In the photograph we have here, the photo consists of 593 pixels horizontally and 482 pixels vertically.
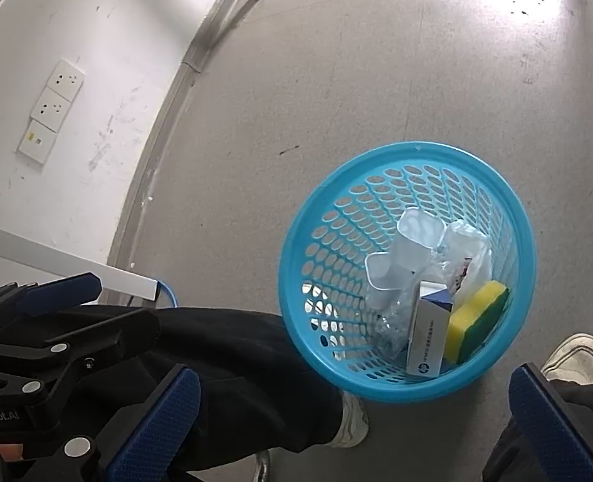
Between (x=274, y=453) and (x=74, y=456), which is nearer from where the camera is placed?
(x=74, y=456)

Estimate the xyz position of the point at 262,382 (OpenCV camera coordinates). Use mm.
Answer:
(-40, 150, 393)

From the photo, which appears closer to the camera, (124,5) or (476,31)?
(476,31)

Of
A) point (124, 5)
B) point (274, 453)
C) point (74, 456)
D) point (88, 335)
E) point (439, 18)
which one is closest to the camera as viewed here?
point (74, 456)

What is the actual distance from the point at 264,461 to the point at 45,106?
91.7 centimetres

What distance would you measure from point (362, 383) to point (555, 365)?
291 mm

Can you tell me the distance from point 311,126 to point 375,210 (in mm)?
401

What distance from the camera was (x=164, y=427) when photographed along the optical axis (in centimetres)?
9.3

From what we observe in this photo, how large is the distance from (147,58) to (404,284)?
983 mm

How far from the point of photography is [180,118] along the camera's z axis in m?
1.11

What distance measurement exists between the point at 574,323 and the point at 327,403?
378 mm

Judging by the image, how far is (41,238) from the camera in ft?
2.56

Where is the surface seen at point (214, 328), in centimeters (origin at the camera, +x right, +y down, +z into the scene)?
(-8.2, 8.5, 37.1)

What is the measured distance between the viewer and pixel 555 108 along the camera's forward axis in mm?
557

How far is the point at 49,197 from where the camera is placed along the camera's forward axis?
79.3 centimetres

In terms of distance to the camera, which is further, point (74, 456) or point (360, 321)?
point (360, 321)

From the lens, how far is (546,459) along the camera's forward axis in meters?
0.07

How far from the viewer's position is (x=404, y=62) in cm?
76.0

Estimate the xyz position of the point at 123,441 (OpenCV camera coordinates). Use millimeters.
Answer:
(-44, 47, 77)

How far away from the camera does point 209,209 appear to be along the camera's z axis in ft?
2.96

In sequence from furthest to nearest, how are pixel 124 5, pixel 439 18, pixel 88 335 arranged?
pixel 124 5 → pixel 439 18 → pixel 88 335

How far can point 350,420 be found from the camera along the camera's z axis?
20.30 inches

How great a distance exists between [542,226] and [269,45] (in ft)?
2.87
